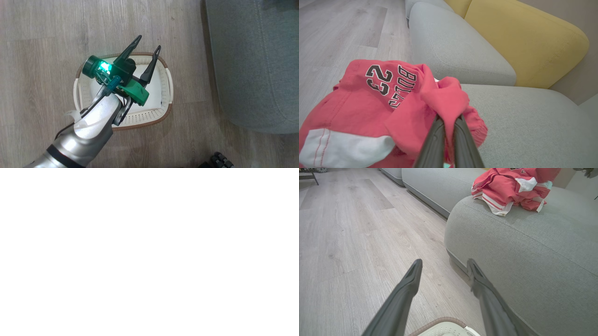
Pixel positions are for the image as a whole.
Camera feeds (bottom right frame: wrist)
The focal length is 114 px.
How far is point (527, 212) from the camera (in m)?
0.352
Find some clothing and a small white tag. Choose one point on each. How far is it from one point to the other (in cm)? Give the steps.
Clothing: at (504, 190), depth ≈ 31.2 cm
Small white tag: at (540, 207), depth ≈ 34.2 cm
Offset across the image ≈ 13.4 cm
Depth offset = 34.2 − 31.2 = 3.0 cm
Distance = √(offset across the image² + depth offset²) = √(13.4² + 3.0²) = 13.7 cm
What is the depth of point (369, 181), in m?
1.626
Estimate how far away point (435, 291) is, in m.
0.517
